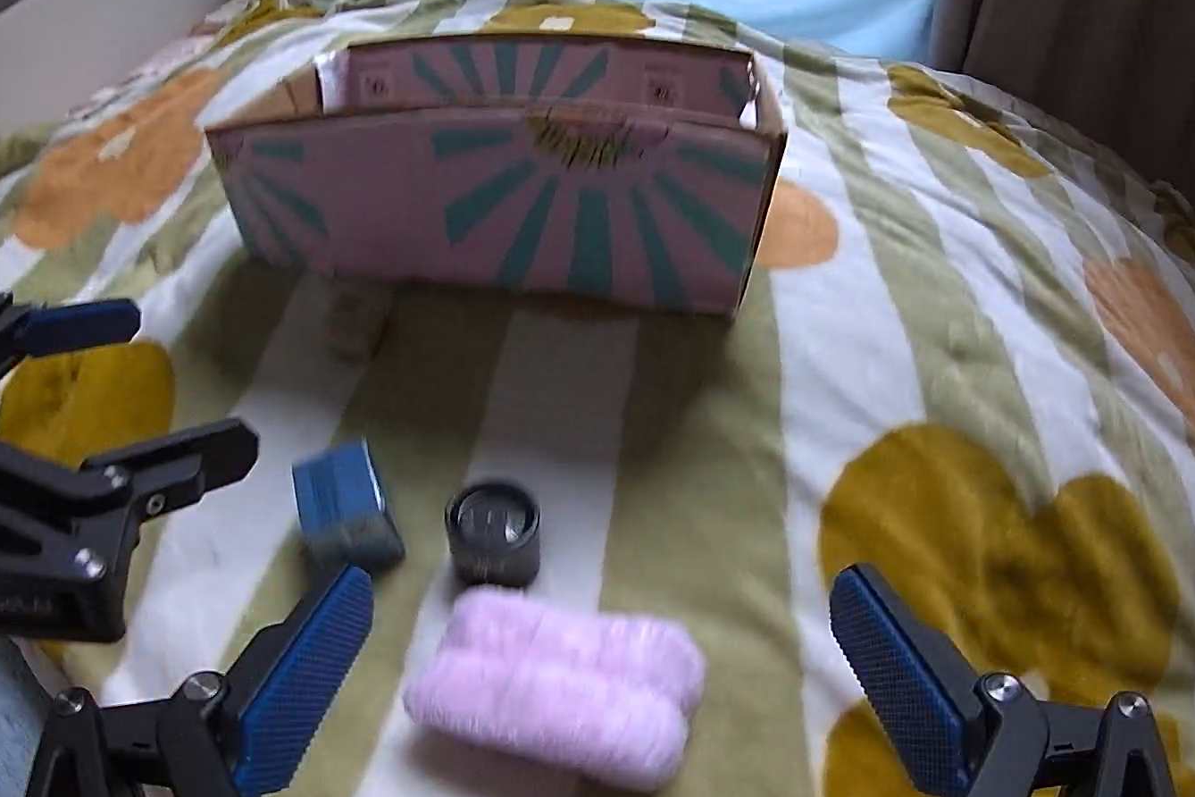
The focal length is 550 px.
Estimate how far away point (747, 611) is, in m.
0.183
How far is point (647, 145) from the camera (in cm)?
20.6
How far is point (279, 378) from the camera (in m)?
0.259
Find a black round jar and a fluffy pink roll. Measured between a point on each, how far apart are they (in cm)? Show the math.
Black round jar: pixel (492, 533), depth ≈ 19.1 cm
Fluffy pink roll: pixel (557, 685), depth ≈ 13.1 cm
Gap across the image ≈ 3.9 cm
Depth gap = 19.1 - 13.1 = 6.0 cm
Total distance = √(gap across the image² + depth gap²) = √(3.9² + 6.0²) = 7.2 cm
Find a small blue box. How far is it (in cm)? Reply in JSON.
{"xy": [347, 507], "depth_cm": 18.4}
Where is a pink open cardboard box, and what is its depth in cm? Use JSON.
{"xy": [508, 207], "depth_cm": 24.1}
